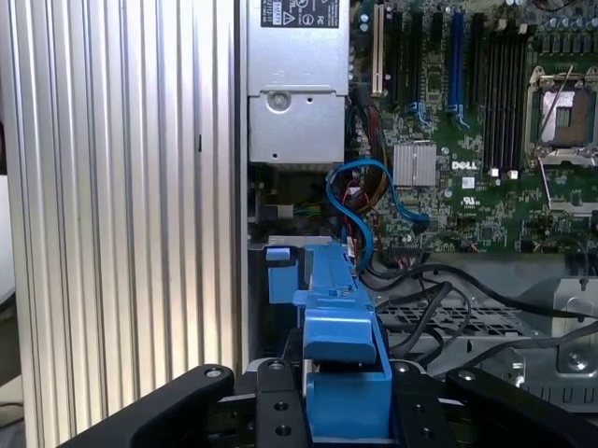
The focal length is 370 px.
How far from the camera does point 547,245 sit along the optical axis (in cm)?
39.2

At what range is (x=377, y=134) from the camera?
12.47 inches

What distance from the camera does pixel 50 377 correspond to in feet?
1.388

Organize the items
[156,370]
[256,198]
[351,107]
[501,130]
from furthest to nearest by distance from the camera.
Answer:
[156,370]
[501,130]
[351,107]
[256,198]

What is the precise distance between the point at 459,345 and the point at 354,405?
26.5 centimetres

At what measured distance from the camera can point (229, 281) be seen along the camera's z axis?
41.0 cm

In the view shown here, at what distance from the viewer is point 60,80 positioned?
39.2 centimetres

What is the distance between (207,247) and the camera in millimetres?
407

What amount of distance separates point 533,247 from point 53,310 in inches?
21.02

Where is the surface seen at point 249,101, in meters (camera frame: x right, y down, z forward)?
(-0.031, -0.083, 0.239)

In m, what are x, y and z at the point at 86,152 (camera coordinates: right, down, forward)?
(-0.229, -0.083, 0.397)

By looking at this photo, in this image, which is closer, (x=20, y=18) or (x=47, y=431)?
(x=20, y=18)

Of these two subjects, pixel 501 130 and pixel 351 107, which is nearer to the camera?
pixel 351 107

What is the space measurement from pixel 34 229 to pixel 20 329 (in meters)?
0.119

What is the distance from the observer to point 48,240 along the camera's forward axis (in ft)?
1.343

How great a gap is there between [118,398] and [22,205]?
9.55 inches

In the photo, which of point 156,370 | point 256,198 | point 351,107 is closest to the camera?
point 256,198

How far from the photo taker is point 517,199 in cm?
39.0

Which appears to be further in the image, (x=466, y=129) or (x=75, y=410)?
(x=75, y=410)

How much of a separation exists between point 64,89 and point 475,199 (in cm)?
45.4

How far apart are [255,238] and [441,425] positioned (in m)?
0.208

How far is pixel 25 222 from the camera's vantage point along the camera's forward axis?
410 millimetres

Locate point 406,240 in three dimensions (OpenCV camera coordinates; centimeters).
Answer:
(11.5, 1.2, 39.2)
